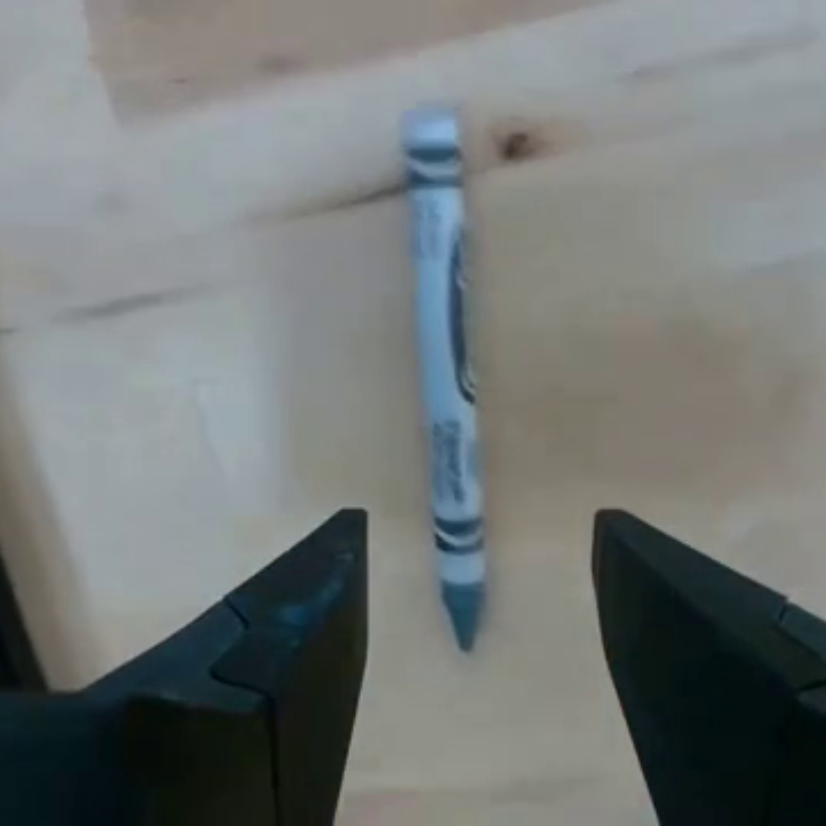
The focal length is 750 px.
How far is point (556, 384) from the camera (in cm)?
12.2
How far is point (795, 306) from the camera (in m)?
0.114
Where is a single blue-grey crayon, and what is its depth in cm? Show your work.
Location: (446, 368)
Edges: (429, 108), (464, 651)
Size in the image = sqrt((464 - 429)^2 + (651 - 108)^2) = 544 px
Actual size: about 9.2 cm
Distance = focal length * actual size / size in the image = 750 * 9.2 / 544 = 12.7 cm
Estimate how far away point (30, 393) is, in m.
0.136
